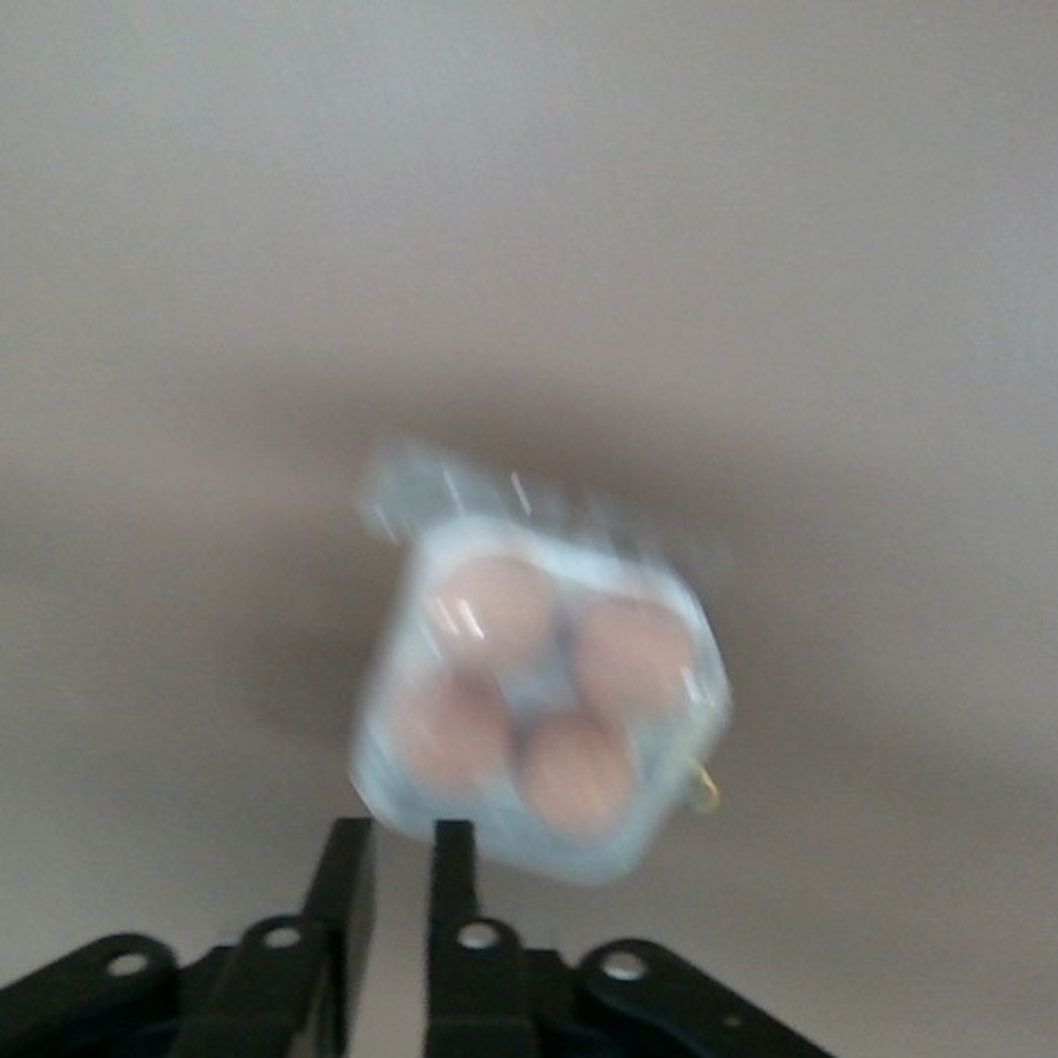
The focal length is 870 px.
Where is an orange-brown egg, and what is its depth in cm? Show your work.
Location: (492, 608)
Endpoints: (429, 612), (552, 612)
Size in the image = 552 - 429 = 123 px
Real size ≈ 3.9 cm
Distance = focal length × real size / size in the image = 870 × 3.9 / 123 = 27.6 cm
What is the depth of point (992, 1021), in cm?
39.8
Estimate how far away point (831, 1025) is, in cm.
40.0
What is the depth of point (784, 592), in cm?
32.3
